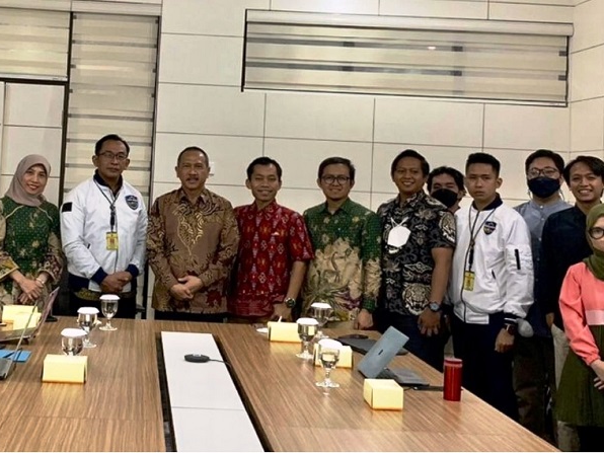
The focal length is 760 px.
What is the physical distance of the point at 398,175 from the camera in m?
4.31

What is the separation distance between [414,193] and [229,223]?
1.07 m

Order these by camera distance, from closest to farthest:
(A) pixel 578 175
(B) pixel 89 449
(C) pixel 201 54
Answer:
(B) pixel 89 449 < (A) pixel 578 175 < (C) pixel 201 54

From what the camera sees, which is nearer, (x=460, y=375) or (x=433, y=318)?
(x=460, y=375)

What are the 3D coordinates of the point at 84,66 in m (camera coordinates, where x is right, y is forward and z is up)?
(-1.62, 5.60, 1.20)

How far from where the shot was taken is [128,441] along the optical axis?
1650 millimetres

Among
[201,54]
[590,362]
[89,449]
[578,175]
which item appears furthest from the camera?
[201,54]

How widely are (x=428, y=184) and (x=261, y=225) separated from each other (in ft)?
4.49

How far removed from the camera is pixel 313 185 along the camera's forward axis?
5638 millimetres

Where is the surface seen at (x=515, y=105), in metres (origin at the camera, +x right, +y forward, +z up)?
(1.62, 5.80, 0.92)

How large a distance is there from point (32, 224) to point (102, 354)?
6.11 ft

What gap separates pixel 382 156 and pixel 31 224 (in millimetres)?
2649

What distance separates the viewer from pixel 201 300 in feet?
13.9

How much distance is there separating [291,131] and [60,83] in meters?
1.76

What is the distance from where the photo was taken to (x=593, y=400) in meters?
3.13

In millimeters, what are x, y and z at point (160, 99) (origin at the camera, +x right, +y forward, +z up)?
(-1031, 5481, 924)

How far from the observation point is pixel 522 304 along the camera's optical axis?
4.00 m

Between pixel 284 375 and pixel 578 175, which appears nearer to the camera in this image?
pixel 284 375

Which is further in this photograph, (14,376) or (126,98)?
(126,98)

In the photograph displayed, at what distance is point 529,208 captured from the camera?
4.50 metres

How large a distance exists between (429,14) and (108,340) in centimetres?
390

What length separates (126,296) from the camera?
14.2ft

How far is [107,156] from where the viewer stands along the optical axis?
4326mm
